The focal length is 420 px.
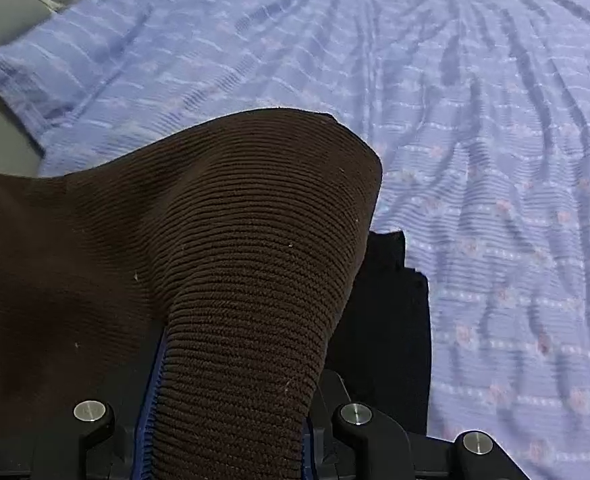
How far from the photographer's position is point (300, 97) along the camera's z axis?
563 mm

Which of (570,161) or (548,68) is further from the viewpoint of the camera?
(548,68)

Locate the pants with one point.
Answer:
[148,257]

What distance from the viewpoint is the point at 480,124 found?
0.517 metres

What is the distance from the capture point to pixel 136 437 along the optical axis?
0.222 ft

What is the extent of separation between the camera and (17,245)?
4.95 inches

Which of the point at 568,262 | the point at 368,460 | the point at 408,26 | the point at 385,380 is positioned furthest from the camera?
the point at 408,26

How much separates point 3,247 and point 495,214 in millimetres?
455

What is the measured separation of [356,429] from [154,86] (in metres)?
0.559

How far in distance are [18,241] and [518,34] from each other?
0.859m

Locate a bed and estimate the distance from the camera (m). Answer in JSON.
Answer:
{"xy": [552, 197], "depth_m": 0.423}

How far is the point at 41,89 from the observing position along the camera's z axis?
556mm

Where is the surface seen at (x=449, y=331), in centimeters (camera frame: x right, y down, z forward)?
(15.1, 8.7, 37.3)

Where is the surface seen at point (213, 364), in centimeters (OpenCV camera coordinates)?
(-1.5, 2.5, 7.8)

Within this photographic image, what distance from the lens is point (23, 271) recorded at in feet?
0.399

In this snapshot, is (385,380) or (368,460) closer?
(368,460)

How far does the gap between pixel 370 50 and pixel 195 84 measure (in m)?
0.348

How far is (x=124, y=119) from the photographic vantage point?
0.504m

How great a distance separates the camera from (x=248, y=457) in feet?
0.236
